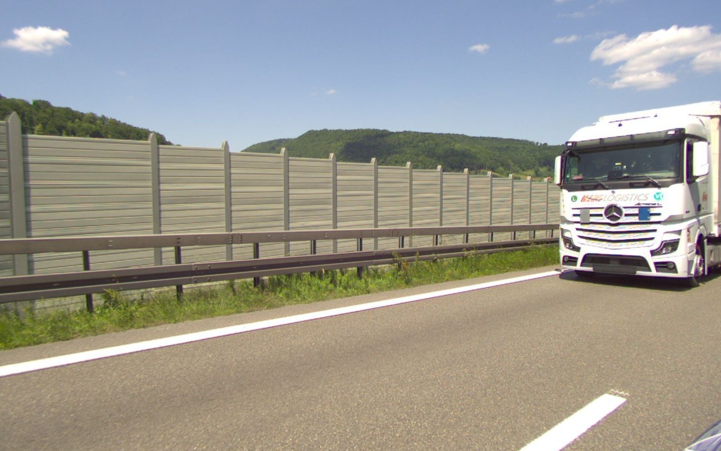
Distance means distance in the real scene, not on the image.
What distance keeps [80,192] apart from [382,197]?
10.0 m

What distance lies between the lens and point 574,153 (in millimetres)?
11608

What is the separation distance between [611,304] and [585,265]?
3116mm

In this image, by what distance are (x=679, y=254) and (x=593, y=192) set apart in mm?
1970

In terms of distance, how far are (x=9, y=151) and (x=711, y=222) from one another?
15045 mm

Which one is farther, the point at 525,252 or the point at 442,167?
the point at 442,167

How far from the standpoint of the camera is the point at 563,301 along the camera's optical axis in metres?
8.44

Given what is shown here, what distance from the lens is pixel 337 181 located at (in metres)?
15.6

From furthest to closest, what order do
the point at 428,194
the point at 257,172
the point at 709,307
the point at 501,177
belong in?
1. the point at 501,177
2. the point at 428,194
3. the point at 257,172
4. the point at 709,307

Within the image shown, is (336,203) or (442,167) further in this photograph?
(442,167)

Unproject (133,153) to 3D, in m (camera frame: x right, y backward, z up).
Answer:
(-5.41, -10.86, 1.66)

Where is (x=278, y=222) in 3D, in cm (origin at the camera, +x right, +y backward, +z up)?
(-246, -1401, 8)

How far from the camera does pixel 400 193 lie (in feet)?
59.0

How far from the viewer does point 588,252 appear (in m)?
11.1

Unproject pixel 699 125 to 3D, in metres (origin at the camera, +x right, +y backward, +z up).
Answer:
(7.14, -10.66, 2.03)

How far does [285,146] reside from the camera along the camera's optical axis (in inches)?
546

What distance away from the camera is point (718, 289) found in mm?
10126

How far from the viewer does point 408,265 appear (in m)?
10.9

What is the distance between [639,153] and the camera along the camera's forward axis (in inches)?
485

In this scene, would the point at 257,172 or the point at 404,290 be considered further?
the point at 257,172

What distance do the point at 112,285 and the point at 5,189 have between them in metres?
4.97

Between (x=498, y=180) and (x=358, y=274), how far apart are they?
48.9ft

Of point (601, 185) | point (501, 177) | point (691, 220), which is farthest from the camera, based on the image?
point (501, 177)
